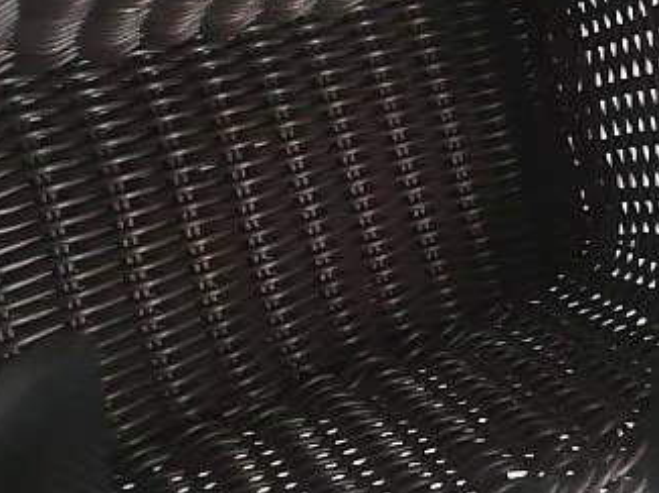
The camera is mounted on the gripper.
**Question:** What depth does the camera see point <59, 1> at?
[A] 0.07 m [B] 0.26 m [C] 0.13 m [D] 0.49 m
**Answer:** B

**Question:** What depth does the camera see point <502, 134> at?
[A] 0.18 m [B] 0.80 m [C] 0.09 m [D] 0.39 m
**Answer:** D

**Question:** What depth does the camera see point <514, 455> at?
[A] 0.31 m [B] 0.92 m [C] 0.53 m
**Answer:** A

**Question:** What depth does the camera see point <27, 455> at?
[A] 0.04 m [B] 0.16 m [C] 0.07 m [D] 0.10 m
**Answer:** D

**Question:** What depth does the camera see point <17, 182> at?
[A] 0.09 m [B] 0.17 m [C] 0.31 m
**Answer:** C

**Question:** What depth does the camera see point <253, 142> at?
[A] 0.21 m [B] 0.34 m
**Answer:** B

